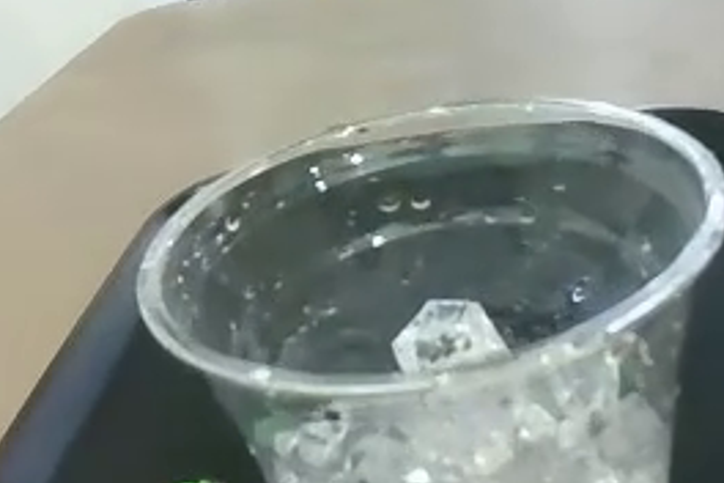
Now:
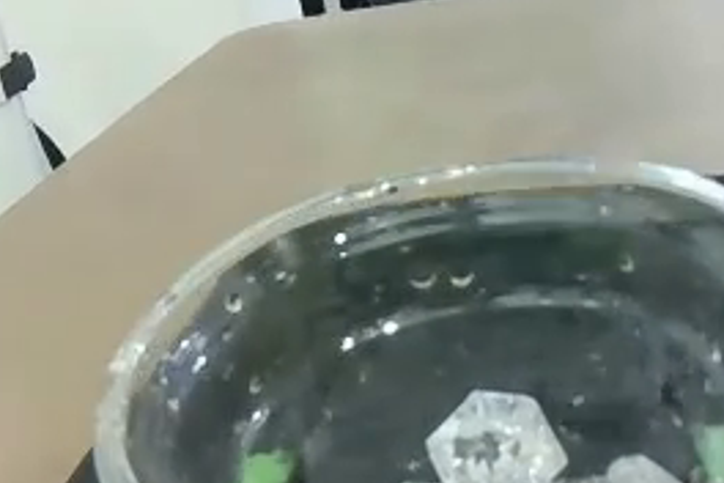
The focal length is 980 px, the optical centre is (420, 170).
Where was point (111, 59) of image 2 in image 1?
[2, 52]
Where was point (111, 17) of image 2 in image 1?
[1, 10]
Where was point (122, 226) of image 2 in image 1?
[42, 192]
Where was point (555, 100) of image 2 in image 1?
[446, 62]
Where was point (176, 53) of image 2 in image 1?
[67, 44]
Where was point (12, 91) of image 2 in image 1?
out of view
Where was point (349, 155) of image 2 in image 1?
[255, 118]
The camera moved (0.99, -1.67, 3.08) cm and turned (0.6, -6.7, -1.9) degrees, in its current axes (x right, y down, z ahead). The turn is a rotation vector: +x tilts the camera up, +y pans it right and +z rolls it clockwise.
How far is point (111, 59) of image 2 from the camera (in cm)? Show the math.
In image 1: (2, 52)
Lens distortion: too large to triangulate
Depth ≈ 177.7 cm
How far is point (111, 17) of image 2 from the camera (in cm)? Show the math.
In image 1: (1, 10)
Lens distortion: too large to triangulate
Depth ≈ 174.0 cm
